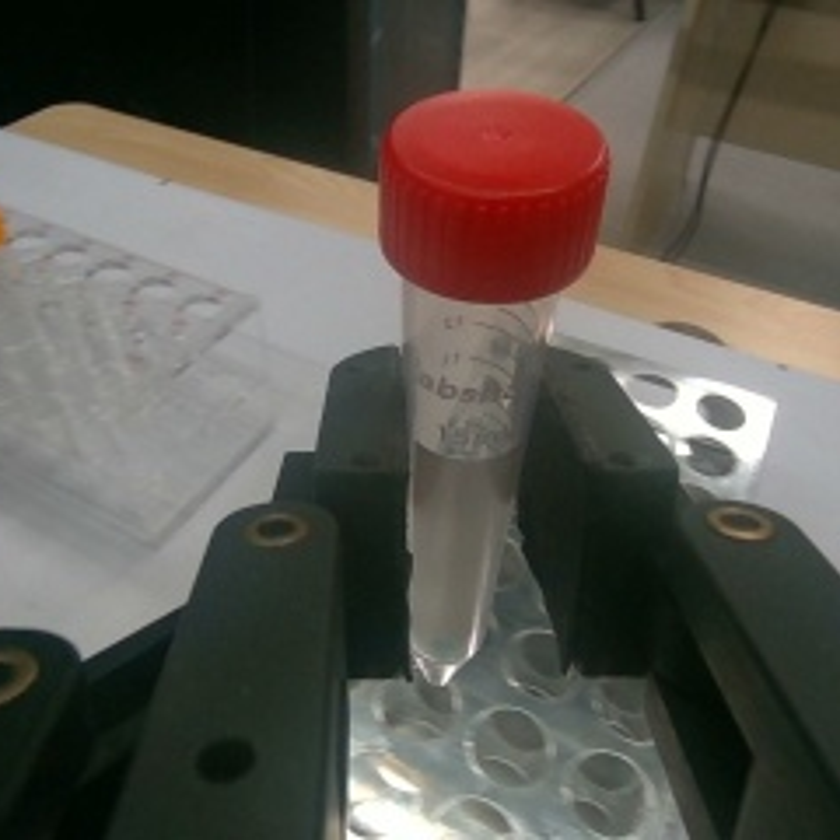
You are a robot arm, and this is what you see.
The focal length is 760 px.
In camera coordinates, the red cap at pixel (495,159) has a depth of 0.06 m.
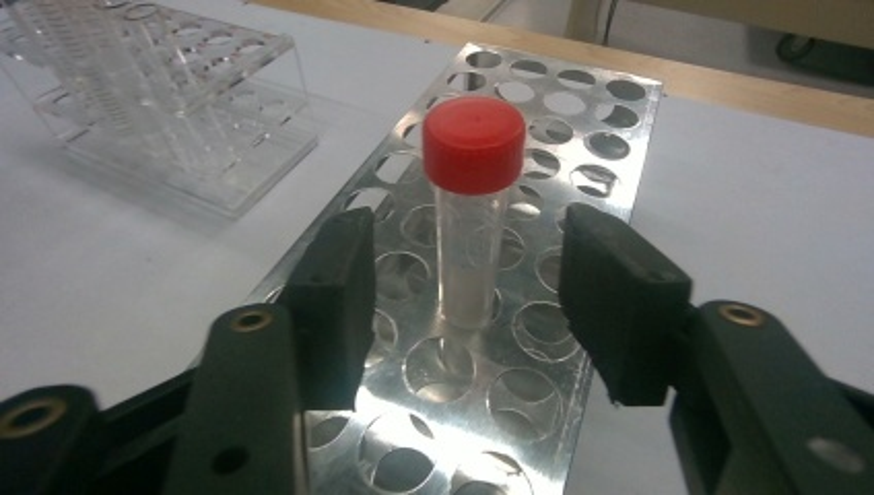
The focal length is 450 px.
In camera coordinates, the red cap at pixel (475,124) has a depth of 0.08 m.
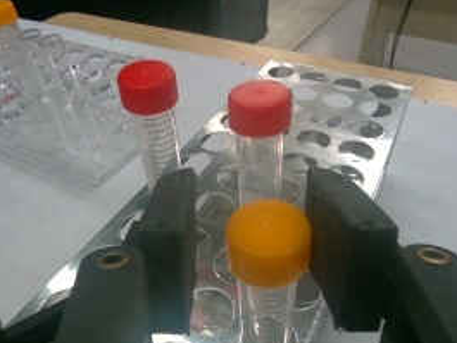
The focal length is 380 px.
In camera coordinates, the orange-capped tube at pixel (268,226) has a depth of 0.08 m.
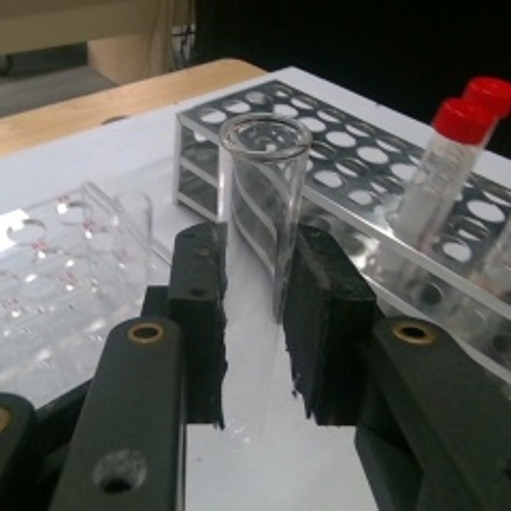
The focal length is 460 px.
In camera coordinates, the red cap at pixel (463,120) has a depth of 0.18 m.
